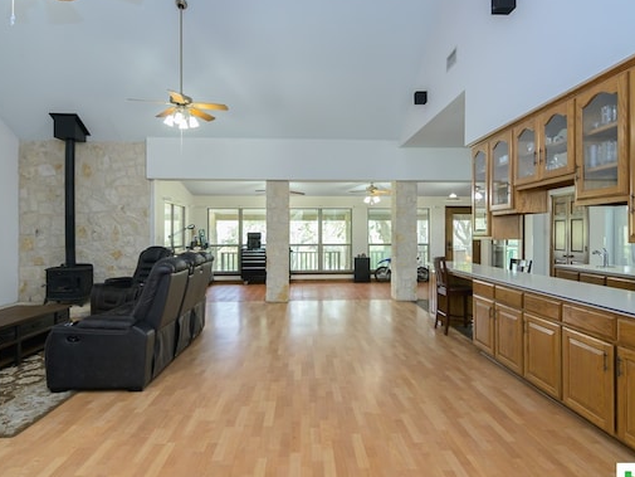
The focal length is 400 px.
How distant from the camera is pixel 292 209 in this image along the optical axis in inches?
430

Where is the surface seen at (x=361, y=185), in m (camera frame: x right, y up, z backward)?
(1.06, 1.28, -9.50)

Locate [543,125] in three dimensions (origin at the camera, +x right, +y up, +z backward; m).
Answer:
(1.84, 0.92, -3.17)

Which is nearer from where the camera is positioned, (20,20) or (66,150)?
(20,20)

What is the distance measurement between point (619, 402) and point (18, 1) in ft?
23.4

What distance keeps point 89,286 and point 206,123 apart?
332 centimetres

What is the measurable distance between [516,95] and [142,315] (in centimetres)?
372

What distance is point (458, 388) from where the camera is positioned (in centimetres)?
323

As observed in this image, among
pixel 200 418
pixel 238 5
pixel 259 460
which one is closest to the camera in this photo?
pixel 259 460

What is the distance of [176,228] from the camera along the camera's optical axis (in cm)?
927

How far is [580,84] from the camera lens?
8.87ft

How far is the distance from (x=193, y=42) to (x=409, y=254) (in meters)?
4.89

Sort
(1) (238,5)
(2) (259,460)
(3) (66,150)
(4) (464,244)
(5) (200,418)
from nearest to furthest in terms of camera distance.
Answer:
(2) (259,460) → (5) (200,418) → (1) (238,5) → (3) (66,150) → (4) (464,244)

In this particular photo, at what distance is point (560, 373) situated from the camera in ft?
8.94

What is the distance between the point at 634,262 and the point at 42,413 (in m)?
7.40

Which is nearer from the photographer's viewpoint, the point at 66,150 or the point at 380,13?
the point at 380,13

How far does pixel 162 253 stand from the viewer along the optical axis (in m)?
5.93

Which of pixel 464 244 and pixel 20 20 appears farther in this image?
pixel 464 244

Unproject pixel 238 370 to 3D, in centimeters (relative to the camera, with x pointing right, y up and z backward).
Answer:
(-73, -122, -370)

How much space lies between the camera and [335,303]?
23.2 ft

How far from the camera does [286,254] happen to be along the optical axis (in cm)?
733

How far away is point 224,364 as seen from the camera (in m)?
3.89

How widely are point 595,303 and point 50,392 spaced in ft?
13.0
